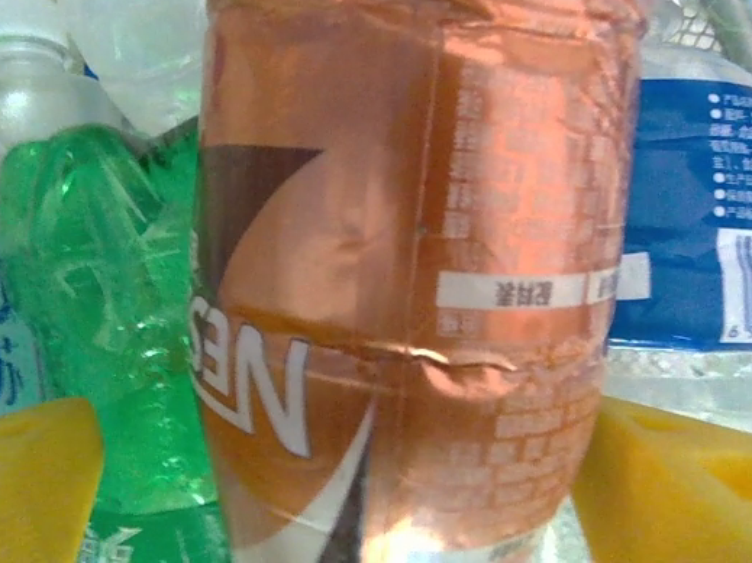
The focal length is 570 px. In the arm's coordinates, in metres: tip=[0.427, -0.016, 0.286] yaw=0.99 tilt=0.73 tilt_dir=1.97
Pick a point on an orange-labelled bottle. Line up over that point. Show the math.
Orange-labelled bottle: at (420, 230)
Spot straight below the gripper: (330, 426)
Gap right in the image ≈ -0.006 m, ignoring height (the point only appears right of the landing spot because of the viewpoint)
Gap up in the image ≈ 0.028 m
Image right, in the arm's axes = (cos(yaw), sin(yaw)) = (cos(0.99), sin(0.99)) = (0.549, 0.836)
Image up, in the arm's axes = (-sin(yaw), cos(yaw)) = (-0.836, 0.549)
Move = gap right × image right + gap up × image up = -0.006 × (0.549, 0.836) + 0.028 × (-0.836, 0.549) = (-0.027, 0.010) m
Target = tip + move = (0.427, -0.016) + (-0.027, 0.010) = (0.400, -0.006) m
Length of the move = √((-0.027)² + 0.010²) = 0.029 m
Lined up before the move (within 0.02 m)? 0.029 ≥ 0.02, so no
